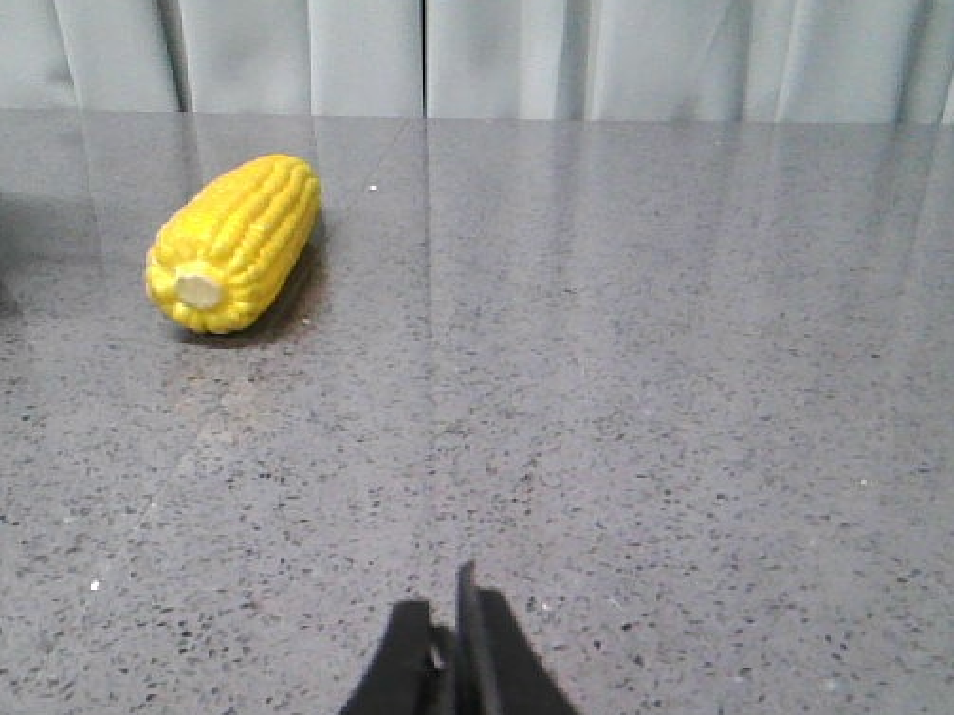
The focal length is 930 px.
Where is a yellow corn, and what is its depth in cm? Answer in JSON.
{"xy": [222, 255], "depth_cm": 35.0}
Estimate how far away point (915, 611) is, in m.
0.230
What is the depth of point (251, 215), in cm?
37.2
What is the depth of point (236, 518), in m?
0.266
